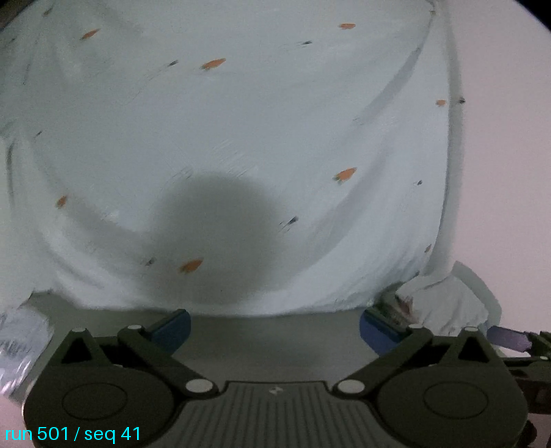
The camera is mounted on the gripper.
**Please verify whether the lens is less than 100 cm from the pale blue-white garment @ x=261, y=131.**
yes

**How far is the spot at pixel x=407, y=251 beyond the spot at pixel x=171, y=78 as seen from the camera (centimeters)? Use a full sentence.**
The distance from the camera to the spot at pixel x=407, y=251 exceeds that to the spot at pixel x=171, y=78 by 28.9 cm.

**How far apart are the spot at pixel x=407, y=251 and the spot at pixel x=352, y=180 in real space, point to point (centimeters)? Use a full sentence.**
The spot at pixel x=407, y=251 and the spot at pixel x=352, y=180 are 33.8 cm apart.

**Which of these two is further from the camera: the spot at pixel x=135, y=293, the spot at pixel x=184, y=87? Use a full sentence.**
Measured from the camera, the farther of the spot at pixel x=135, y=293 and the spot at pixel x=184, y=87 is the spot at pixel x=135, y=293.

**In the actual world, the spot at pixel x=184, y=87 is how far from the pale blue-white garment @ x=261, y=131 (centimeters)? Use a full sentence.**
Measured in 3D, the distance from the spot at pixel x=184, y=87 to the pale blue-white garment @ x=261, y=131 is 23.9 cm.

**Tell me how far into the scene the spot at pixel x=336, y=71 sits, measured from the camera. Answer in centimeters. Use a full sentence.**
The distance from the camera to the spot at pixel x=336, y=71 is 59.4 cm.

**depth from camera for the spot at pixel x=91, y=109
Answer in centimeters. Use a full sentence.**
The depth of the spot at pixel x=91, y=109 is 48.5 cm.

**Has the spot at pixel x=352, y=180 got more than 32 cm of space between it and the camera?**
yes

